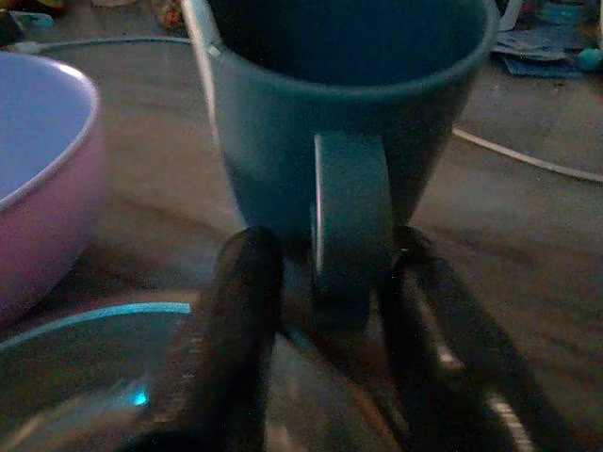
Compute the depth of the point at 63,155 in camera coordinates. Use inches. 4.1 inches
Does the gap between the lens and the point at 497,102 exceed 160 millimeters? yes
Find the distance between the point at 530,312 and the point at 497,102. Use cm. 19.0 centimeters
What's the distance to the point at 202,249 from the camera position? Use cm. 16.5 centimeters
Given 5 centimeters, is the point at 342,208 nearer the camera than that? no
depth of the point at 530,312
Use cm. 13.8 centimeters
